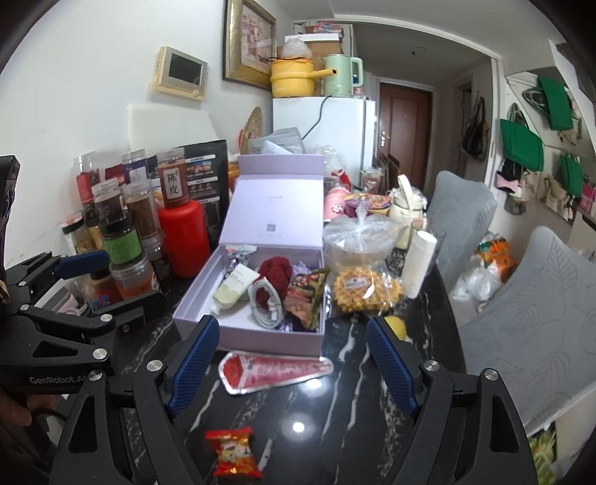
Operator: How far away from the viewer does point 354,142 sit, in cm? A rough figure will do. Reply in plain English.
Robot: The distance from the camera to point 354,142 is 98cm.
Operator: Identify whichever of point 378,77 and point 111,249 lies farther from the camera. Reply in plain English.
Robot: Between point 378,77 and point 111,249, the one lying at greater depth is point 378,77.
Operator: I'd like to know the distance between point 434,146 and point 103,187. Measure in cm. A rough figure will do. Reply in plain English.
Robot: distance from point 434,146 to point 103,187 is roughly 393cm
Operator: distance from camera to point 103,187, in cm? A rough figure will do. Reply in plain English.
Robot: The distance between the lens and point 103,187 is 30cm.
